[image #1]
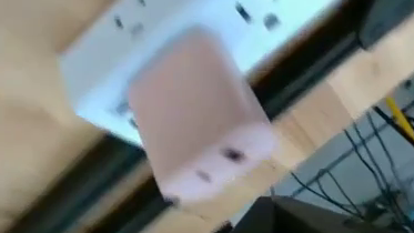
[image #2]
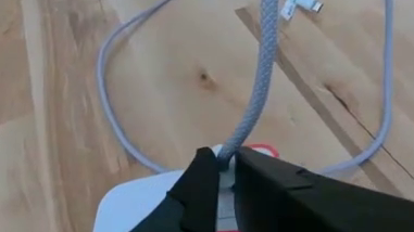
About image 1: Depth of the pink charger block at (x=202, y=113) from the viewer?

From where the picture was taken, the pink charger block at (x=202, y=113) is about 124 millimetres away.

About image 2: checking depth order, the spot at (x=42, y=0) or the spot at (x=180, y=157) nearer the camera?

Of the spot at (x=180, y=157) and the spot at (x=42, y=0), the one nearer the lens is the spot at (x=180, y=157).

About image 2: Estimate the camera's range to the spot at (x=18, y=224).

Looking through the camera, the spot at (x=18, y=224) is about 185 millimetres away.

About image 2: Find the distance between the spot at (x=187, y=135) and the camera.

Measured from the camera, the spot at (x=187, y=135) is 208 millimetres away.

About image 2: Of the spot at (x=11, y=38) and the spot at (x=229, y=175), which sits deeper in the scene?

Between the spot at (x=11, y=38) and the spot at (x=229, y=175), the object deeper in the scene is the spot at (x=11, y=38).

